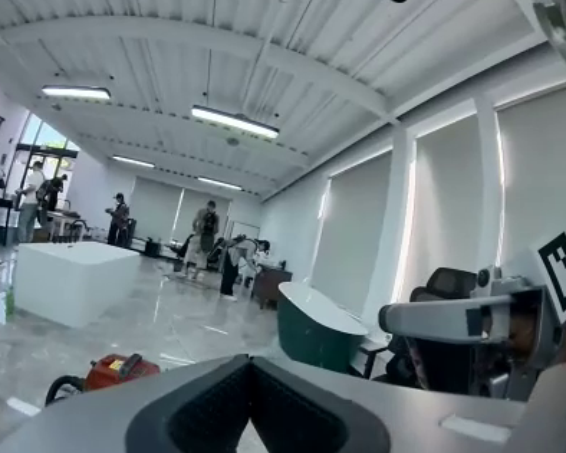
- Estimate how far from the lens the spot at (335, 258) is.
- 3228 millimetres
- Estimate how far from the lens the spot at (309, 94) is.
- 2533 millimetres
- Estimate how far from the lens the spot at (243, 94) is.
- 2676 millimetres
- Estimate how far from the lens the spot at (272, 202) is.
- 5551 millimetres
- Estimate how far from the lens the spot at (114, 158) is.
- 4022 millimetres
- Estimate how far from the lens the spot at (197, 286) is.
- 4025 millimetres
